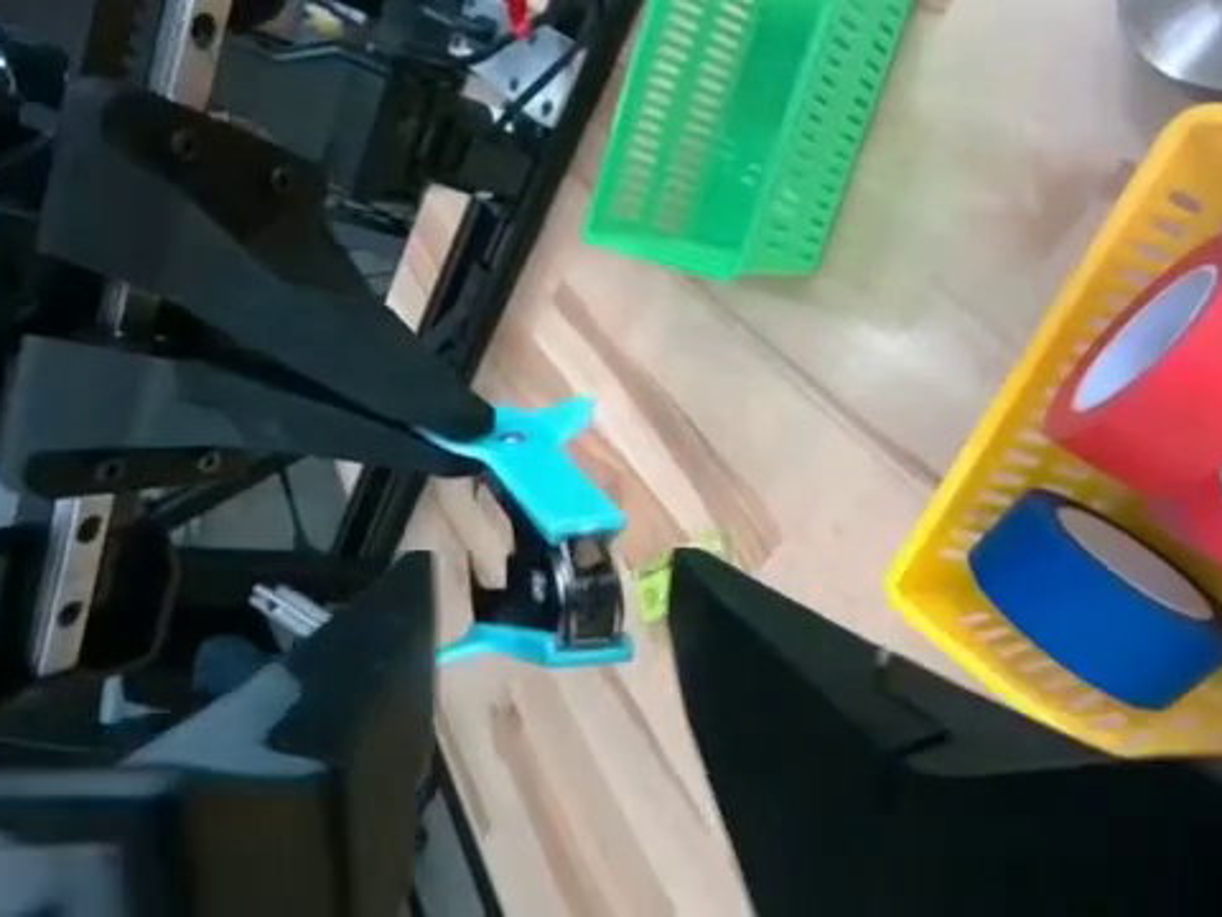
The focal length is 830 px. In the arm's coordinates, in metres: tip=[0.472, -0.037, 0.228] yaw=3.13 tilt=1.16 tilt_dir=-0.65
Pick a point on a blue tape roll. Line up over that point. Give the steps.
Blue tape roll: at (1083, 587)
Where the gripper would land: (572, 600)
Gap right in the picture ~ -0.022 m (as if seen from straight overhead; perspective puts the point's pixel right of the landing spot)
Gap up in the picture ~ 0.009 m
Picture right, in the arm's axes = (cos(yaw), sin(yaw)) = (cos(3.13), sin(3.13)) = (-1.000, 0.012)
Picture up, in the arm's axes = (-sin(yaw), cos(yaw)) = (-0.012, -1.000)
Move = gap right * picture right + gap up * picture up = -0.022 * (-1.000, 0.012) + 0.009 * (-0.012, -1.000) = (0.022, -0.009) m
Goal = tip + move = (0.472, -0.037) + (0.022, -0.009) = (0.494, -0.046) m
Length of the move = sqrt(0.022**2 + (-0.009)**2) = 0.024 m
Lined up before the move (within 0.02 m)? 0.024 >= 0.02, so no
